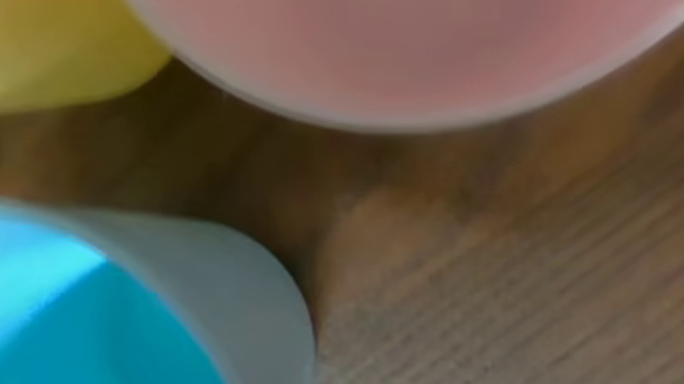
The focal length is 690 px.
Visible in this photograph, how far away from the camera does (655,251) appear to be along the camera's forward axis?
0.149 metres

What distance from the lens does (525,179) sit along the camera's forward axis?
0.152m

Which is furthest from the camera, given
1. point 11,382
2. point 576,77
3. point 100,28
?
point 11,382

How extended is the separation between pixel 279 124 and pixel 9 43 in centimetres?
7.6

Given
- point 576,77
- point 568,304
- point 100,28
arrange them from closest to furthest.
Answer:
point 576,77
point 100,28
point 568,304

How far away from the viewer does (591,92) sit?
0.150 m

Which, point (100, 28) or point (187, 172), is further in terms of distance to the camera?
point (187, 172)

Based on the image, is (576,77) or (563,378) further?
(563,378)

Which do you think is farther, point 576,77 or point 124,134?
point 124,134

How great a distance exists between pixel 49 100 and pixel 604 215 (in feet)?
0.378

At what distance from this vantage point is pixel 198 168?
0.162 meters

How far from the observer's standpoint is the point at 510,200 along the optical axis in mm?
153

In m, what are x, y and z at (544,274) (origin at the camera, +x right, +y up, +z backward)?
(0.044, -0.018, -0.152)

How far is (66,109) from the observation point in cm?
16.6

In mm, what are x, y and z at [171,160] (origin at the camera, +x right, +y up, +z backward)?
(-41, 7, -163)

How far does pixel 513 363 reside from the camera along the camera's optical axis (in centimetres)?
15.4

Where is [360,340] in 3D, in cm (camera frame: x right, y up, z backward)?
(0.4, -3.5, -15.8)

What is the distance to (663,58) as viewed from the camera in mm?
148

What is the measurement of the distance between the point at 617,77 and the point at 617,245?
35 millimetres

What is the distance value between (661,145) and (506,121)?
0.031 metres

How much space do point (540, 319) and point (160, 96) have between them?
100 millimetres

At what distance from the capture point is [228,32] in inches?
3.07
